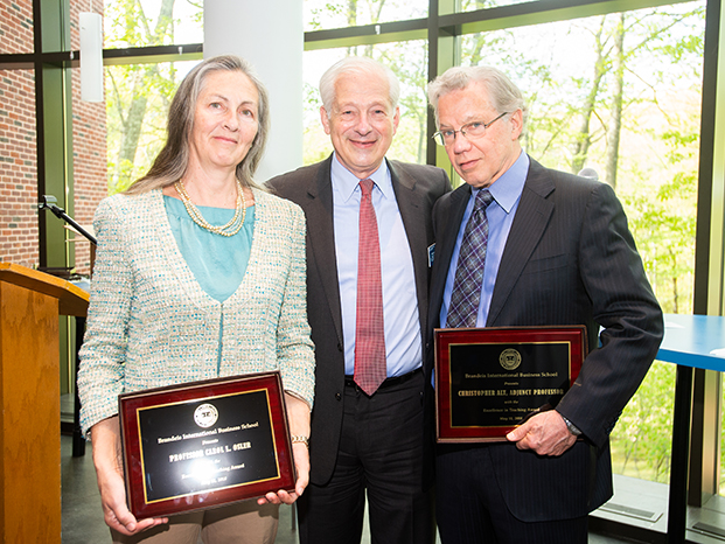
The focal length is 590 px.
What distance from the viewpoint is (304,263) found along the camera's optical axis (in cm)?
171

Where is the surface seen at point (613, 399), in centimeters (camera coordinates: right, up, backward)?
(65, -33, -153)

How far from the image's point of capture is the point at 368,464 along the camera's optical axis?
1989mm

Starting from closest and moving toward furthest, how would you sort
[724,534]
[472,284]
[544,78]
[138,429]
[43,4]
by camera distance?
[138,429], [472,284], [724,534], [544,78], [43,4]

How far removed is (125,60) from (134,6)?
63 centimetres

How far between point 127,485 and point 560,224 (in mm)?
1271

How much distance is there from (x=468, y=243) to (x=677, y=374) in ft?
4.08

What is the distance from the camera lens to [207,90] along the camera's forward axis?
156 cm

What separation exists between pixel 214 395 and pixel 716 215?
303 centimetres

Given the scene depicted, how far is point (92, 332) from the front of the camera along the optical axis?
1439 millimetres

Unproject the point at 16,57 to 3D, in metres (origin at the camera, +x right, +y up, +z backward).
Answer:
(-3.10, 1.92, -5.31)

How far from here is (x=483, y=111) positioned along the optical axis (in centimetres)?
175

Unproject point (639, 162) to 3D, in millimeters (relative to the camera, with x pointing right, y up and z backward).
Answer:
(1696, 669, -3585)

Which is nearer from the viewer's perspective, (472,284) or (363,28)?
(472,284)

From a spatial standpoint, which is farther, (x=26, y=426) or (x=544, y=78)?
(x=544, y=78)

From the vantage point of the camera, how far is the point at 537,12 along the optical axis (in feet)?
11.7

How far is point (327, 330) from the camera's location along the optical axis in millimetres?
1941

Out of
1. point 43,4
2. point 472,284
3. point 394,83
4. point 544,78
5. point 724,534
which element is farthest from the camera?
point 43,4

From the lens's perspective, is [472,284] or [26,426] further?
[26,426]

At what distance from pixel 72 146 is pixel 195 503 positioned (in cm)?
519

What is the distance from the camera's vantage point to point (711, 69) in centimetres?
312

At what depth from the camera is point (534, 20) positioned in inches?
145

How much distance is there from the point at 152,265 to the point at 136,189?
233 mm
